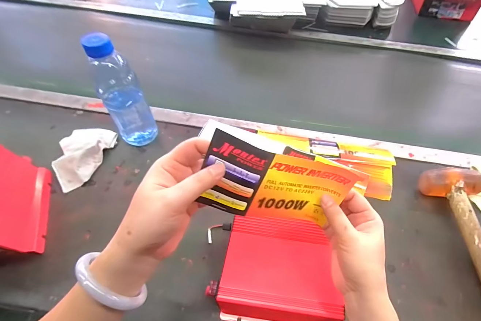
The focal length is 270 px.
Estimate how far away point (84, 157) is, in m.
0.533
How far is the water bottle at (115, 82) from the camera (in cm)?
50.0
